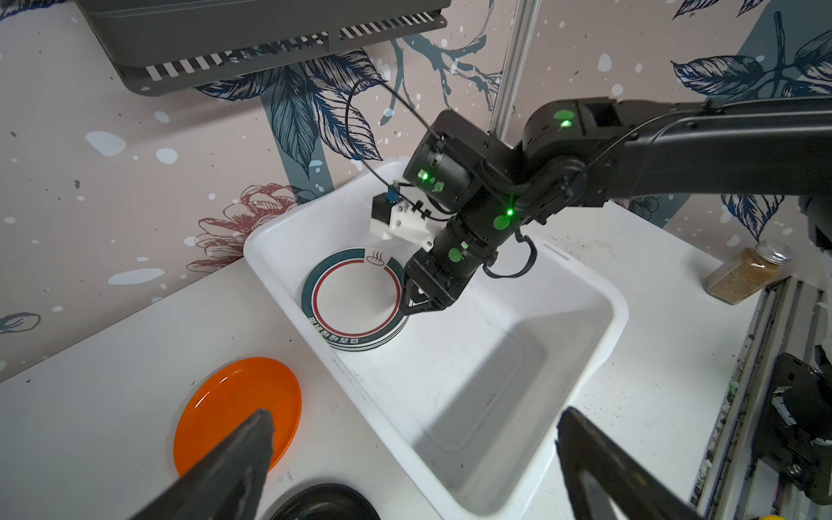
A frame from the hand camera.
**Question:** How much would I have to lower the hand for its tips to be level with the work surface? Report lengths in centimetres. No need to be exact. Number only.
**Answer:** 34

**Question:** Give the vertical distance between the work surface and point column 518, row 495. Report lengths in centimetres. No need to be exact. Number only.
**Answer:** 15

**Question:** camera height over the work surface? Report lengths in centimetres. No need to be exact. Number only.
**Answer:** 44

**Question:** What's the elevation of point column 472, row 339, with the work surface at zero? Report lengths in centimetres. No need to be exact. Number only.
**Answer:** 0

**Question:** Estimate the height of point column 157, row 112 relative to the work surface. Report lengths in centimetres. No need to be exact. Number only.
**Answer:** 25

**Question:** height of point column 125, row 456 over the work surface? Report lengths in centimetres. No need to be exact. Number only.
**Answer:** 0

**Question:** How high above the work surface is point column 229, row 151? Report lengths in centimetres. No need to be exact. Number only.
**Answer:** 17

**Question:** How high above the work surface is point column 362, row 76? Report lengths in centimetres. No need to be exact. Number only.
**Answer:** 22

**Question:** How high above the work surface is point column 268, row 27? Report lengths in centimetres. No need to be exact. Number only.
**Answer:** 36

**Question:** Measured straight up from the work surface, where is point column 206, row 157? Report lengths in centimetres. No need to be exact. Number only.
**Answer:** 18

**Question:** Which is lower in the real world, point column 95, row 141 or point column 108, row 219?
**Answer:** point column 108, row 219

